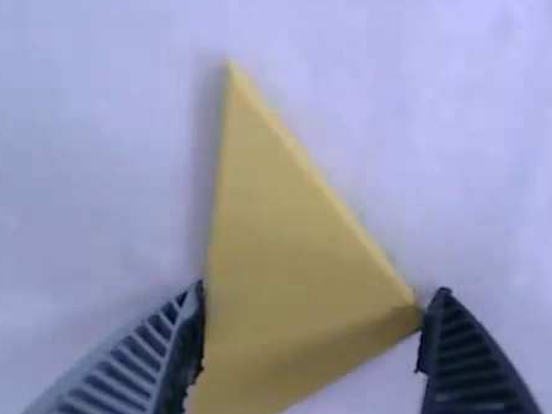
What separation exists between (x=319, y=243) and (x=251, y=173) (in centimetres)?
2.1

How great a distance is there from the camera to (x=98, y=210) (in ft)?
0.353

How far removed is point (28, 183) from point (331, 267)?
0.062 m

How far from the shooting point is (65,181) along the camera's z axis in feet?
0.341

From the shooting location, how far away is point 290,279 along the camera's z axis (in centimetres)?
11.8

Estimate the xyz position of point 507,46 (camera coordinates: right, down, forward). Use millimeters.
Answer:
(42, -29, 104)

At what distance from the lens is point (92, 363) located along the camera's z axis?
0.312 ft

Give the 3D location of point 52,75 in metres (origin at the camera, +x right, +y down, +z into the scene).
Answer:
(-0.039, -0.023, 0.095)

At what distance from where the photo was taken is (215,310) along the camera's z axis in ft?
0.394

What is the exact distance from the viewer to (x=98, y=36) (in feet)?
0.306

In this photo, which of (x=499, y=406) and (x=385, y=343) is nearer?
(x=499, y=406)

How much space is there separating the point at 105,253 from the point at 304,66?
2.15 inches

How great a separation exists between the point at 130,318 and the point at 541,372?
0.334 ft

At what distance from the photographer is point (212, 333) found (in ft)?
0.402

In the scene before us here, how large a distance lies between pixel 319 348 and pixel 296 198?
3.6 cm

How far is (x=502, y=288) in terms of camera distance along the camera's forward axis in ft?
0.429

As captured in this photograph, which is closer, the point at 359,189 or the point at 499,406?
the point at 499,406

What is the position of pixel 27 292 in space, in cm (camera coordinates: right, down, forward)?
(-5.3, 1.8, 11.6)

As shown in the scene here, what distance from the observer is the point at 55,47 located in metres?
0.093

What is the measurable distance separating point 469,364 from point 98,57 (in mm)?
84
